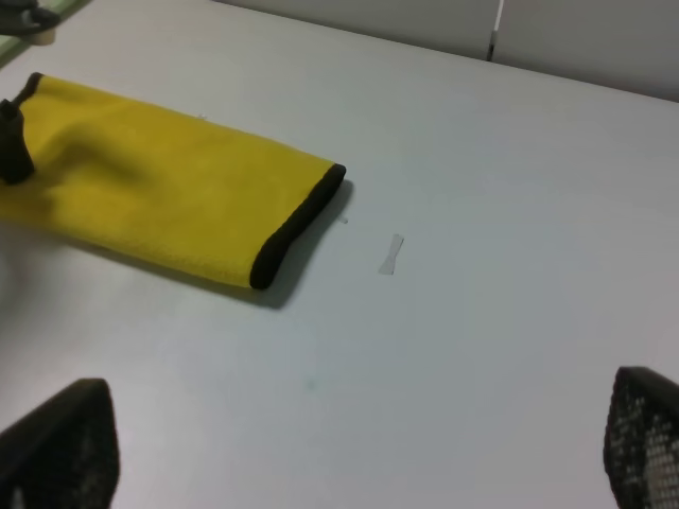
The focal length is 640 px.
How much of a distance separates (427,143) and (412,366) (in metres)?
0.231

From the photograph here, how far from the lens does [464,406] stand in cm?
39.9

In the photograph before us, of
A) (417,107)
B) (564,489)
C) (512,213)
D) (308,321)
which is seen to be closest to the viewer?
(564,489)

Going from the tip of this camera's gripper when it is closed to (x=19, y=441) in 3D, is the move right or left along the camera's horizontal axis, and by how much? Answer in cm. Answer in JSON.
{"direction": "left", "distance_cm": 5.0}

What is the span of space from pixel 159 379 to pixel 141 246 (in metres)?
0.102

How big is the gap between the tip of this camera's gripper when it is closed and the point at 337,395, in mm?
289

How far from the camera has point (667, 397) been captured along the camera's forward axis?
103mm

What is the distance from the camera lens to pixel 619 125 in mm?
585

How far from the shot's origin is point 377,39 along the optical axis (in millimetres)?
679

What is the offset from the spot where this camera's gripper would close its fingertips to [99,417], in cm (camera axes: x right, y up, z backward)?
(-4.6, 0.3, 0.9)

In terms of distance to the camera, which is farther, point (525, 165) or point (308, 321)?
point (525, 165)

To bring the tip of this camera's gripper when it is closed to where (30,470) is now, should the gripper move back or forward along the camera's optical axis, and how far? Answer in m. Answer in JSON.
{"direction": "back", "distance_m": 0.031}

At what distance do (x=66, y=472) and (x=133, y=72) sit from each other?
1.959ft

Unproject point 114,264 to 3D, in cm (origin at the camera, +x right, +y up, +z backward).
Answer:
(-16.4, -0.4, -47.2)

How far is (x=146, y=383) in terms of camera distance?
1.338 ft

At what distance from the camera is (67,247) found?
18.99 inches

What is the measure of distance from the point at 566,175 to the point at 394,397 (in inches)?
10.27

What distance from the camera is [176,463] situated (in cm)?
37.4

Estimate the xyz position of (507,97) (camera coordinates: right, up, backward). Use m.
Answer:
(0.162, 0.154, -0.614)

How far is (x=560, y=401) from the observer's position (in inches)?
15.82

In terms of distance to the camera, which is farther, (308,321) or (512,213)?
(512,213)

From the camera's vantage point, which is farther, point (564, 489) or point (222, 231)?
point (222, 231)

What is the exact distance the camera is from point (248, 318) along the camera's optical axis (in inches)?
17.38

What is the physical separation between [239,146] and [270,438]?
24.9 centimetres

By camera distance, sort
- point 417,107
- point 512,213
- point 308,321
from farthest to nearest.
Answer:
point 417,107 > point 512,213 > point 308,321

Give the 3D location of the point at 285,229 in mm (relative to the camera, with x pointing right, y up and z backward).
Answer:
(-37, 21, -463)

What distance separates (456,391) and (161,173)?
0.274m
